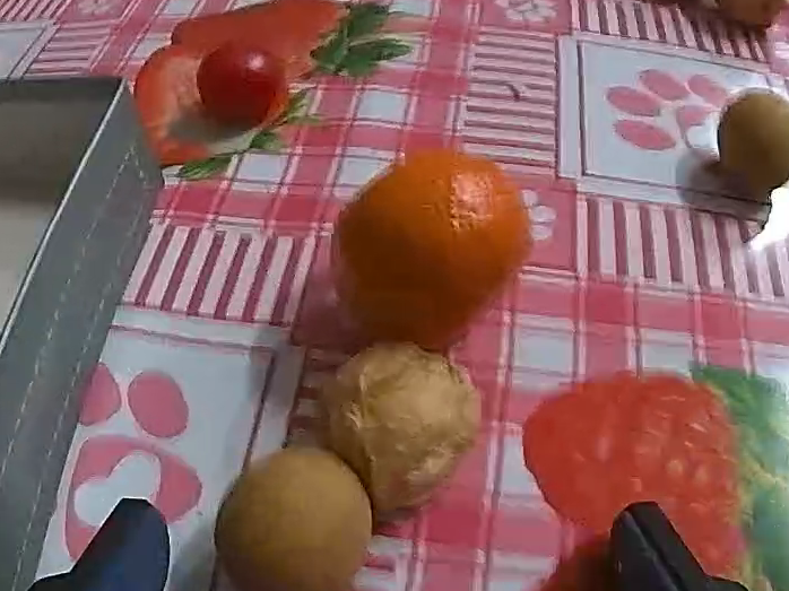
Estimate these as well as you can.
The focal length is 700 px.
(1) To reach the tan round fruit located at (292, 529) in this image, which way should the husked fruit located at (401, 440) go vertically?
Solution: down
(2) Based on the image, is the husked fruit located at (401, 440) more than 10 millimetres across? Answer yes or no.
Solution: Yes.
